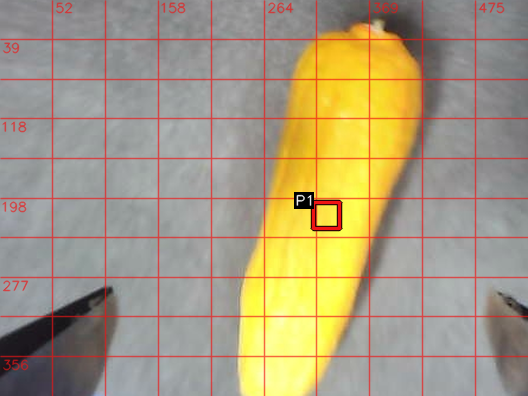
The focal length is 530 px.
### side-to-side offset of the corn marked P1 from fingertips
Right: 0.5 centimeters

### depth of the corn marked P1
16.7 centimeters

